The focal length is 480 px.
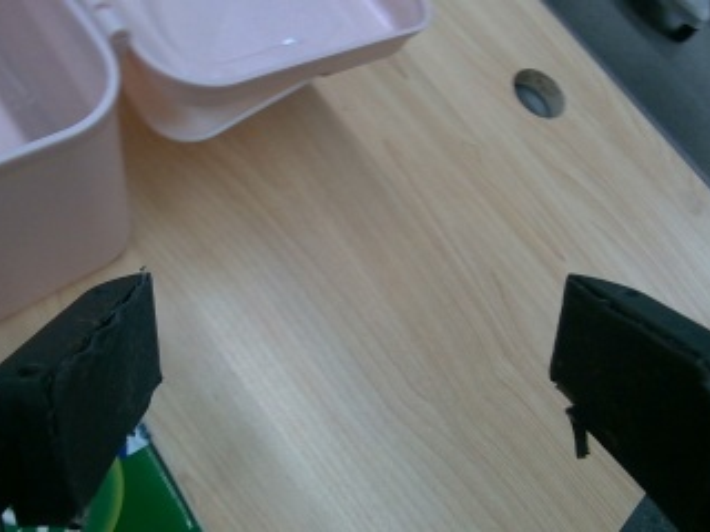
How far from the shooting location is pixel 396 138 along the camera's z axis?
1.138 ft

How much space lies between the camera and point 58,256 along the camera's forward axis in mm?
204

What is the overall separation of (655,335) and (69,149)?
0.164 metres

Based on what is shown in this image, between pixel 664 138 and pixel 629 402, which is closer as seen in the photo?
pixel 629 402

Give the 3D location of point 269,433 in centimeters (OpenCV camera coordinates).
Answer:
(-4.5, 8.7, 24.8)

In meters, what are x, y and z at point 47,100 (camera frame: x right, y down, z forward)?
(-0.178, -0.096, 0.263)

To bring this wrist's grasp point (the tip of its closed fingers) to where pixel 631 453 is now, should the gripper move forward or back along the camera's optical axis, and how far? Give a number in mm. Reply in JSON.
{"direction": "back", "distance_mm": 35}

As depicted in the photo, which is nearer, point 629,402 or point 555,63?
point 629,402

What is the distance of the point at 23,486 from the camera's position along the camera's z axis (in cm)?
6.0

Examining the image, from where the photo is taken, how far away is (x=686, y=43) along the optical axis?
160.0cm

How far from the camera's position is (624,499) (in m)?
0.306

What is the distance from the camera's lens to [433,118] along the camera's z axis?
366 millimetres

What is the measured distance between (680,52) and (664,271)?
5.103 ft

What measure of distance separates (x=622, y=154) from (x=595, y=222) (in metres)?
0.083

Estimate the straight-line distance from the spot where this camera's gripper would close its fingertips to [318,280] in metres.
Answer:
0.176

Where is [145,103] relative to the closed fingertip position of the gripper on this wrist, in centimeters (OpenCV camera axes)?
(-8.5, -7.4, 7.8)

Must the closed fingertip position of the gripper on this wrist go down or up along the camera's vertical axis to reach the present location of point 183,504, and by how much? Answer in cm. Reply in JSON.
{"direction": "down", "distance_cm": 10.4}

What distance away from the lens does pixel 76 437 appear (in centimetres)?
6.3

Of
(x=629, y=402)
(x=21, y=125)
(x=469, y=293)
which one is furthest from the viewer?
(x=469, y=293)

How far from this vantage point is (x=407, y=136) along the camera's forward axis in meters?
0.351

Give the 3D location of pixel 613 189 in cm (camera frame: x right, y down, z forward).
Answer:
(20.5, -6.1, 40.3)

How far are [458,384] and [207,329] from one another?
0.496 ft

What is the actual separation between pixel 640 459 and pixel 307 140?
27.9 centimetres

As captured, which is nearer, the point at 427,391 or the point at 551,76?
the point at 427,391

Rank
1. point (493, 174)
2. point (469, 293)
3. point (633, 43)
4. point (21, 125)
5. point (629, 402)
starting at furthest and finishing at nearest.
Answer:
point (633, 43) → point (493, 174) → point (469, 293) → point (21, 125) → point (629, 402)

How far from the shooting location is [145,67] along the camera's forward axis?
17.4cm

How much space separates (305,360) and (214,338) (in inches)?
2.03
